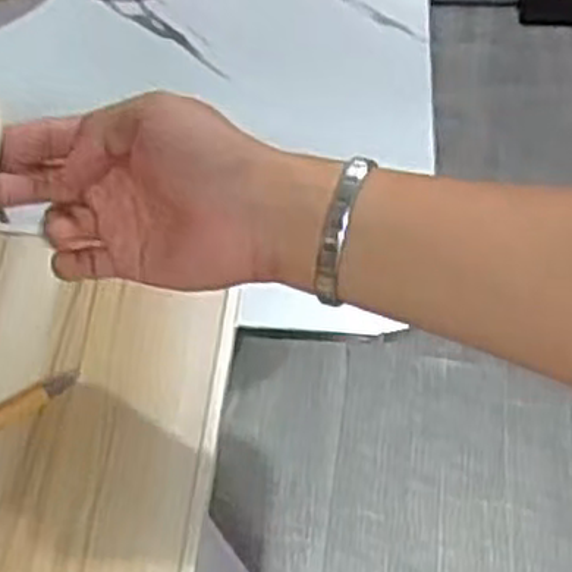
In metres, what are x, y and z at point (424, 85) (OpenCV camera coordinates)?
(0.114, -0.165, 0.862)

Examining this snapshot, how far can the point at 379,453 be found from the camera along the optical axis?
52.48 inches

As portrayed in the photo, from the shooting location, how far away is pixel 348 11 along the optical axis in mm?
850

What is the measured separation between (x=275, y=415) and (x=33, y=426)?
2.784ft

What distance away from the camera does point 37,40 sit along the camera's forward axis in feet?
2.743

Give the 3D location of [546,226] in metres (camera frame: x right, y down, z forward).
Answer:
(0.098, -0.022, 0.392)

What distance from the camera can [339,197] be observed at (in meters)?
0.420

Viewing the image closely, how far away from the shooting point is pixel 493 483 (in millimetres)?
1321

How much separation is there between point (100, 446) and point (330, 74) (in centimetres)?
45.1

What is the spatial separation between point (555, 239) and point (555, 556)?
3.182ft

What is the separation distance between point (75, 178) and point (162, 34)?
416mm

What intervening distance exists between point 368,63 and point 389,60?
1.7 centimetres

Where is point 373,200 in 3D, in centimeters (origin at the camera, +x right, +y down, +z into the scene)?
(3.5, -3.5, 42.0)

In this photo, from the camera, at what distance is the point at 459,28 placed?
1.830 metres

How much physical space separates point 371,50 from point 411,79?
0.042 metres

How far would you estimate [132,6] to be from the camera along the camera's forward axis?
2.816 feet

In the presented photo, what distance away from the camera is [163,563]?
1.515 feet

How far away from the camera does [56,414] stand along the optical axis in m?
0.510
